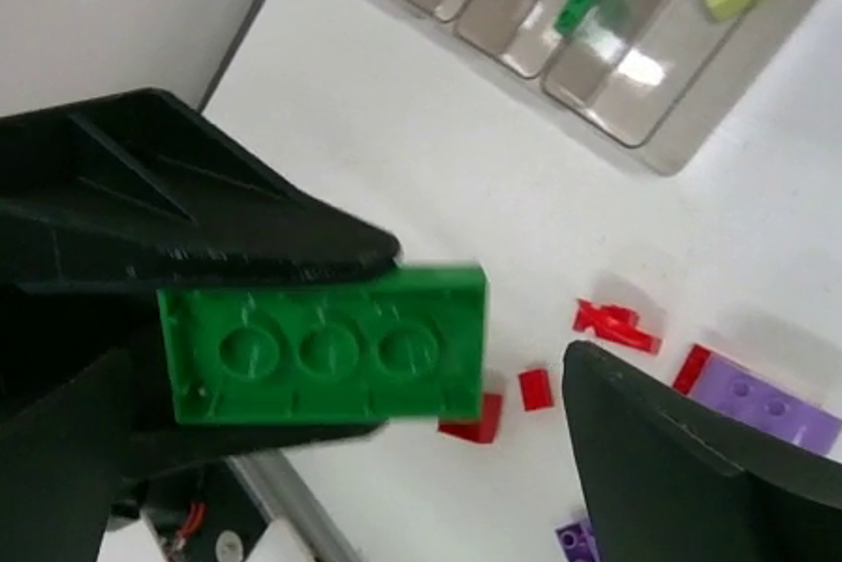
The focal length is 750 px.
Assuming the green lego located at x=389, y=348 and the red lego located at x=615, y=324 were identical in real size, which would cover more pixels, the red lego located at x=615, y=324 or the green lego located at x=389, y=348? the green lego
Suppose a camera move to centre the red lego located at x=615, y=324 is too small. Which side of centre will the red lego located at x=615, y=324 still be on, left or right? right
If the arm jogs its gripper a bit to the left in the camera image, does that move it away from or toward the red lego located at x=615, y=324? away from
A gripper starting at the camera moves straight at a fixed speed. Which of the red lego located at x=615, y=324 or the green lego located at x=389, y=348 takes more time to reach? the red lego
